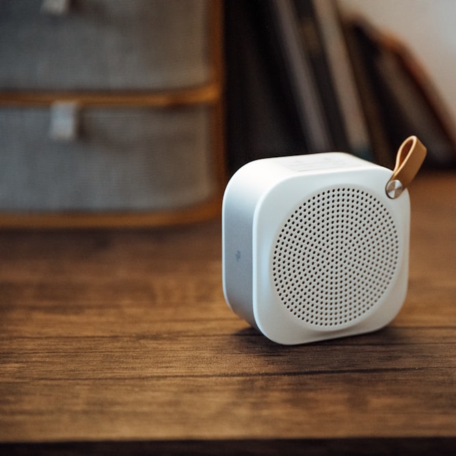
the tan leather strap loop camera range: 54.4 centimeters.
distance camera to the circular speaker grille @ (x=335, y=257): 53.8 centimeters.
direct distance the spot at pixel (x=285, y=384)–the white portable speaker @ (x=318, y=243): 7.3 centimeters.
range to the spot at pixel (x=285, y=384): 50.9 centimeters.
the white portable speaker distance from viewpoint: 53.3 centimeters.
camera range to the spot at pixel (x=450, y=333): 57.2 centimeters.
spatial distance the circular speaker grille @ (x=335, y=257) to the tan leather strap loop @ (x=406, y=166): 5.9 centimeters.
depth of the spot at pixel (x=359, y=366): 52.8 centimeters.
